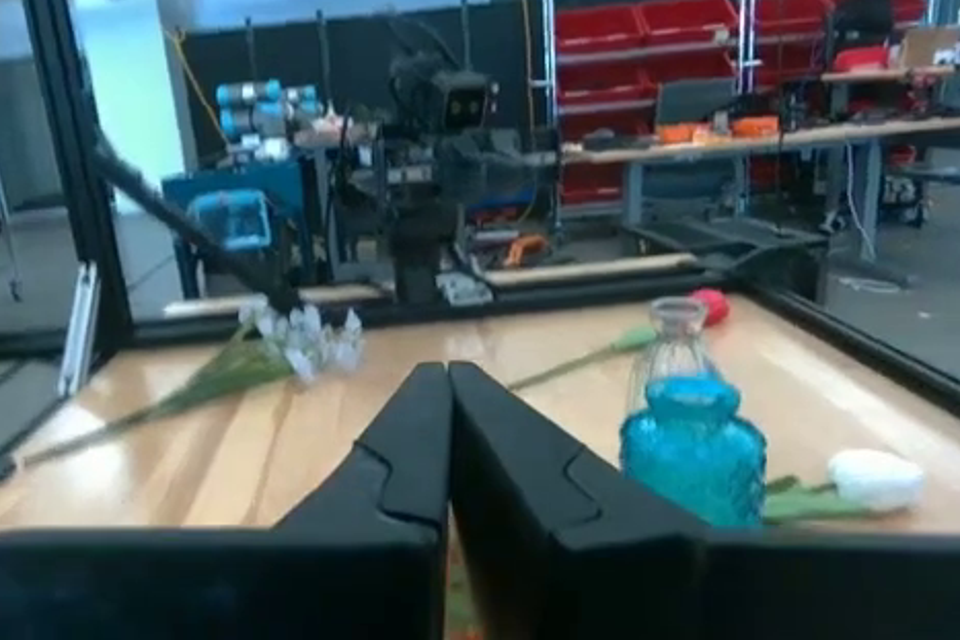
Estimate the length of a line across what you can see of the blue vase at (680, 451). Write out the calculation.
Real size ≈ 5.3 cm
Endpoints: (621, 451), (765, 451)
Apparent size = 765 − 621 = 144 px
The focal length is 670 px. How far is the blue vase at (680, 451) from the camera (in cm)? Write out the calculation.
Depth = focal length × real size / apparent size = 670 × 5.3 / 144 = 24.7 cm
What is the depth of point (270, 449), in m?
0.523
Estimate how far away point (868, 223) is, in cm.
341.6
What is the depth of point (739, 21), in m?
4.374
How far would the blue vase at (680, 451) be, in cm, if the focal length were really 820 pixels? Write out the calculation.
Depth = focal length × real size / apparent size = 820 × 5.3 / 144 = 30.2 cm
